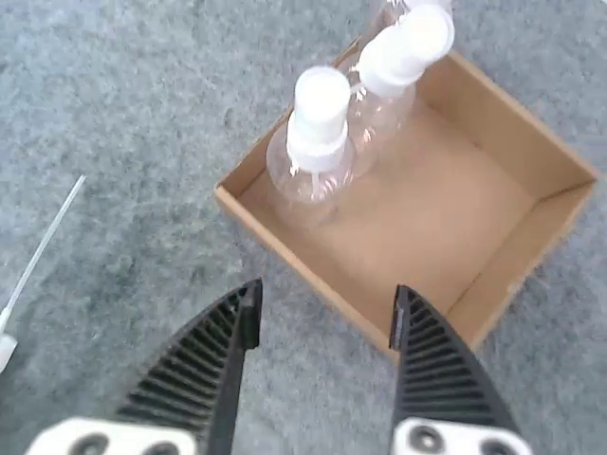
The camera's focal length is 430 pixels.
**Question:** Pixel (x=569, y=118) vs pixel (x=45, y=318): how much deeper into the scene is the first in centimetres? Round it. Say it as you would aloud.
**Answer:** Six centimetres.

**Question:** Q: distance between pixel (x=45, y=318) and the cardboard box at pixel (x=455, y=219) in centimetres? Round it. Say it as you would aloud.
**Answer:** Twenty-seven centimetres.

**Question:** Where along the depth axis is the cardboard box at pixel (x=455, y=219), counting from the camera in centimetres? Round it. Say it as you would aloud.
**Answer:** Twenty-nine centimetres.

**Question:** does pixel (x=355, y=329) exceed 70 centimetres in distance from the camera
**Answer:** Nope.

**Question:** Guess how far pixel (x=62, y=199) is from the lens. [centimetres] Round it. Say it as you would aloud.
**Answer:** Twenty-seven centimetres.

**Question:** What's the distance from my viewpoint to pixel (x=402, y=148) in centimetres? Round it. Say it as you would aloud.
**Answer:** Thirty centimetres.

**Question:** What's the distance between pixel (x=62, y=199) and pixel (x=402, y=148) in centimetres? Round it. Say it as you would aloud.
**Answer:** Twenty-three centimetres.

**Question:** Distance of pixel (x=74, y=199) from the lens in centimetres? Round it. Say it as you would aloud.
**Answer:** Twenty-seven centimetres.

